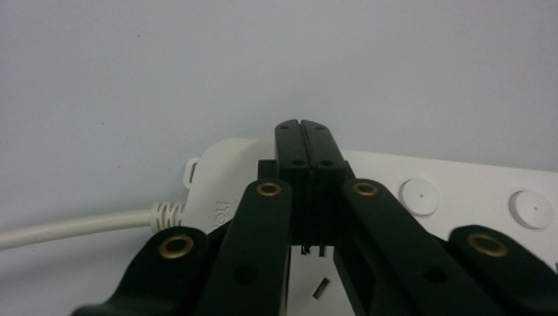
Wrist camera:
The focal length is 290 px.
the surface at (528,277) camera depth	0.052 m
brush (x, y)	Not in this picture
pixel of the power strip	(461,198)
